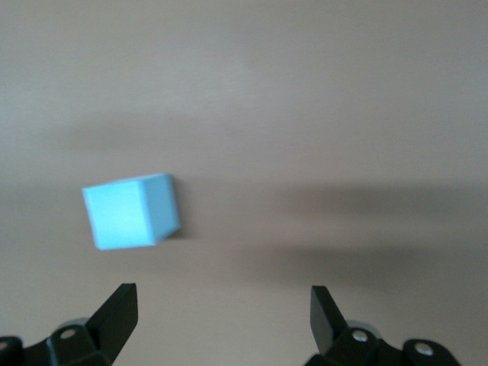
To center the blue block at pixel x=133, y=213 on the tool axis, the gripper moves 8.8 cm left and 2.3 cm up.
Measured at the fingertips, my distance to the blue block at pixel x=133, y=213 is 13.5 cm.
